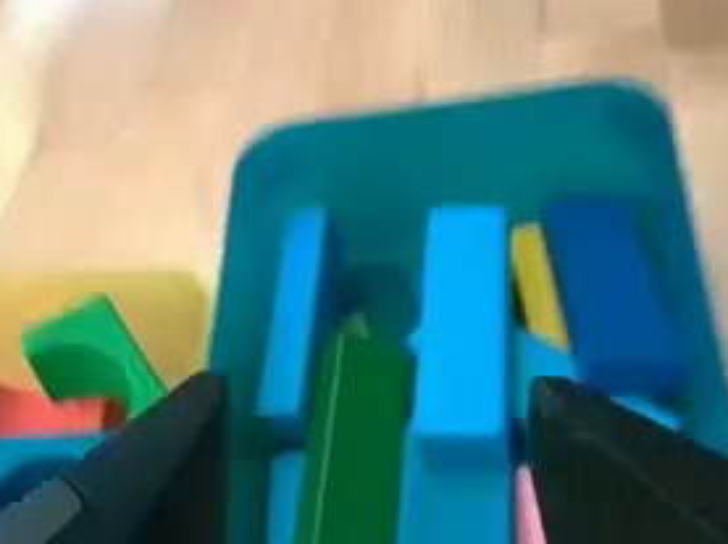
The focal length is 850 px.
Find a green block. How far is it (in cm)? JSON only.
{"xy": [364, 387], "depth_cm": 24.2}
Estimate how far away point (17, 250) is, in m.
0.372
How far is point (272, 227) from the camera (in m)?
0.272
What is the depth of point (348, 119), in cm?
26.4
